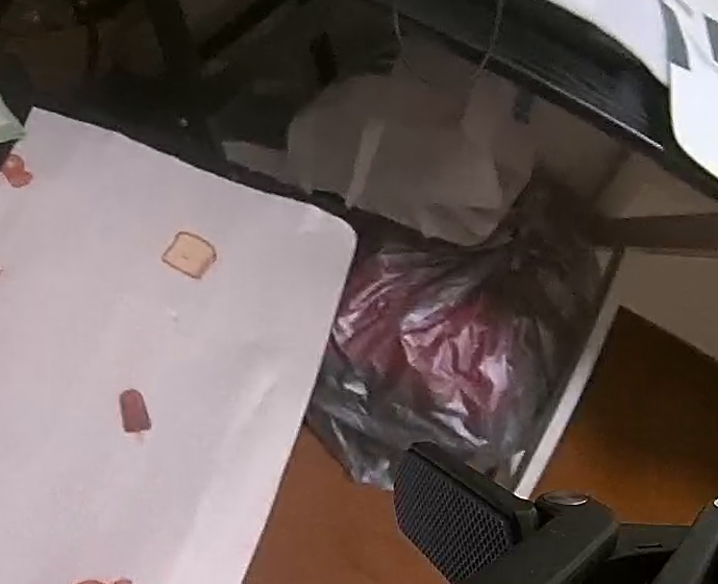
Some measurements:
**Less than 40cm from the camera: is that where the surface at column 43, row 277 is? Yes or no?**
no

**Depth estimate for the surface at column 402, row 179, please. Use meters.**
1.031m

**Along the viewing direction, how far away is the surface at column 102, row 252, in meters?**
0.627m

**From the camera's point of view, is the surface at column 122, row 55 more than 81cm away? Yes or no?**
yes

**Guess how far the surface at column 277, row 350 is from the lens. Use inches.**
24.9in

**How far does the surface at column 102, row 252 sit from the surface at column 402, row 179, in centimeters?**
50.1cm

